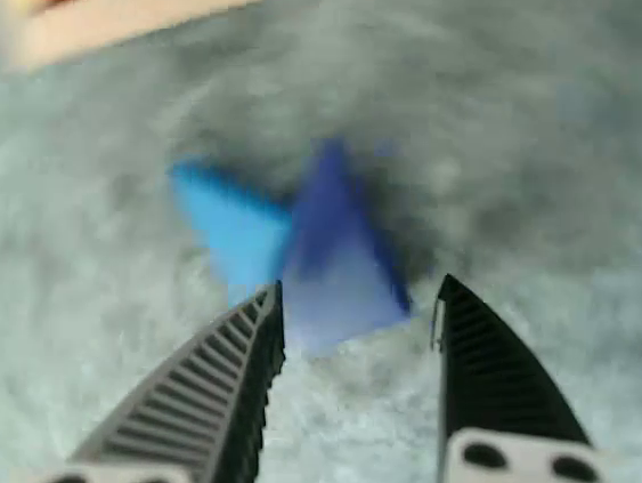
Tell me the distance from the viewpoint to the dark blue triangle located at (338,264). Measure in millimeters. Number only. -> 132
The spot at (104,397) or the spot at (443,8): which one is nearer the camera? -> spot at (443,8)
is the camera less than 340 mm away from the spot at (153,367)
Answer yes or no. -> Yes.
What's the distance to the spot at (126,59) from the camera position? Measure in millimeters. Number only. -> 133
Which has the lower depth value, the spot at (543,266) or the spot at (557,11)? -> spot at (557,11)
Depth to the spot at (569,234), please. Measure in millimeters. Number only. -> 119
